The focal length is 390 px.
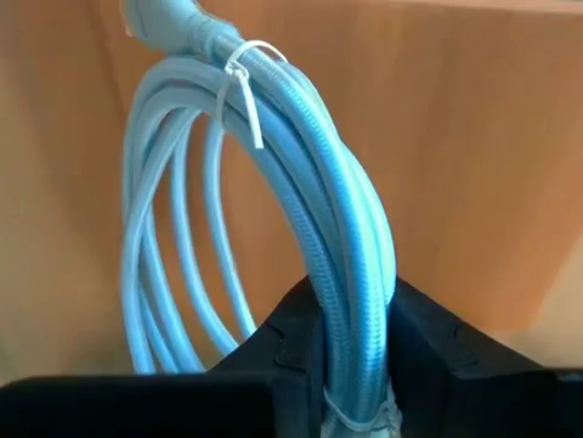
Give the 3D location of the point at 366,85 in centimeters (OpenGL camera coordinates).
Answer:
(2.9, 5.1, -14.9)

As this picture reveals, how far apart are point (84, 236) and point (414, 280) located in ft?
0.539

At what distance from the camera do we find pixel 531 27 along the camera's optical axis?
131 mm

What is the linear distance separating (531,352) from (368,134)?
0.180 metres

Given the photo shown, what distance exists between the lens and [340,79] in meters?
0.148

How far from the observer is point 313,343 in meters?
0.067

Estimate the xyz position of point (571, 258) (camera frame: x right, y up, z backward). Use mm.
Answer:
(141, -20, -187)

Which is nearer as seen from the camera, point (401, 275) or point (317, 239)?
point (317, 239)

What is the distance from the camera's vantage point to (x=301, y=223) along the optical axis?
79mm

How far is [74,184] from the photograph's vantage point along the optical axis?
177 mm

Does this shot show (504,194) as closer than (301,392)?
No

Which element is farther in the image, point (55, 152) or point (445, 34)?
point (55, 152)

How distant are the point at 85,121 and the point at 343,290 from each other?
0.136 meters

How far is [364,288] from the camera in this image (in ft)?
0.246

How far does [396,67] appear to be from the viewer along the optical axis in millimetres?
144

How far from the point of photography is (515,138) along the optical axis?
0.154 m

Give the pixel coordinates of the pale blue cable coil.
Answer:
(275, 208)

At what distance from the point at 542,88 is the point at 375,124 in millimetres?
64

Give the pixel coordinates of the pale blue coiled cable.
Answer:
[340, 243]
